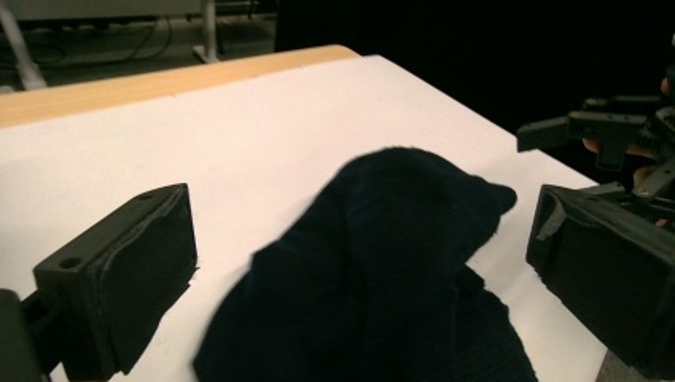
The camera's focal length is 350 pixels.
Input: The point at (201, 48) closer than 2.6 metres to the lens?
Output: yes
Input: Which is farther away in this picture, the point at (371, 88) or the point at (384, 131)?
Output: the point at (371, 88)
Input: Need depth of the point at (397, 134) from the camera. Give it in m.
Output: about 0.465 metres
